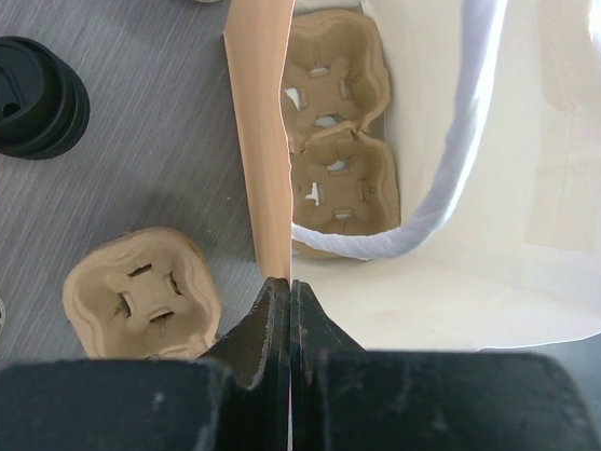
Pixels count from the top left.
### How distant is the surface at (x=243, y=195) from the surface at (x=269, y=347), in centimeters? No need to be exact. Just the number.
31

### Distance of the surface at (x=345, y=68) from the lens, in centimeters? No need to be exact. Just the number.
38

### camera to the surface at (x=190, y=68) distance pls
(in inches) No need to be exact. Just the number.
15

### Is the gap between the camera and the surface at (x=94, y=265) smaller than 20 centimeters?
Nope

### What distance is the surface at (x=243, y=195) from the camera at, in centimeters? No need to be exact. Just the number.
39

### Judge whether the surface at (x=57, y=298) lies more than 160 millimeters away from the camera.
Yep

